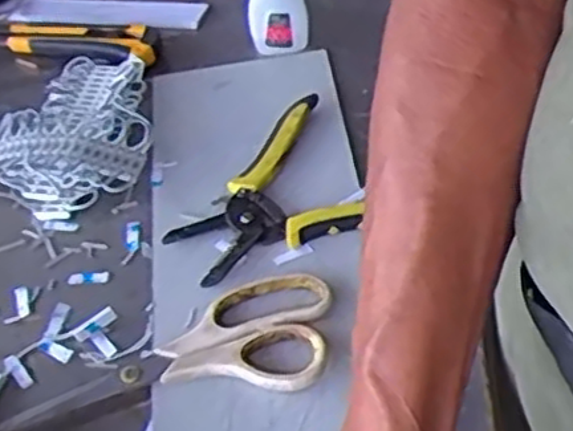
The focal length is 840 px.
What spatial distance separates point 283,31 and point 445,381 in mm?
420

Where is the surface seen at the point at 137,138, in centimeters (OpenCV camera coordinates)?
(-10.4, -5.4, 59.6)

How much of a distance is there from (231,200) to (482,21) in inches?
10.68

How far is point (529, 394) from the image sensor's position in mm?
390

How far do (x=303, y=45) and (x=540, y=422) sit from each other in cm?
38.6

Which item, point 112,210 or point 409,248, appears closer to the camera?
point 409,248

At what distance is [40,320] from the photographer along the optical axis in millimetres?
520

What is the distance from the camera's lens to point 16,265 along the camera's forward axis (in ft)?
1.815

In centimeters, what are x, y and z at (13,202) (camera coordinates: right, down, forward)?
(-18.5, -0.9, 58.1)

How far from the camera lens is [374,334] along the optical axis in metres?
0.306

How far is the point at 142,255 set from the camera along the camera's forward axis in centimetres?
54.3

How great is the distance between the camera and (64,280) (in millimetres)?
542

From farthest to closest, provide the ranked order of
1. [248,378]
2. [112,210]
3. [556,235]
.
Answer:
[112,210] → [248,378] → [556,235]

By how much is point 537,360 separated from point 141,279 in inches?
9.95

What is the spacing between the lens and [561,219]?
28.9cm

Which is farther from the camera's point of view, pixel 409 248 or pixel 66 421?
pixel 66 421

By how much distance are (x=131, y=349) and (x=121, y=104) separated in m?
0.210

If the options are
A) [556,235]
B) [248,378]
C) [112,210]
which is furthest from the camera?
[112,210]

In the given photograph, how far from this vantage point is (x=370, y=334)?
307 millimetres

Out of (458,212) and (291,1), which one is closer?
(458,212)

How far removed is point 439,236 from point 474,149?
1.46 inches

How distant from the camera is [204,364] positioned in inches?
18.35

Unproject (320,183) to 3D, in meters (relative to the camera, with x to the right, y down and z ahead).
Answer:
(0.023, -0.021, 0.565)
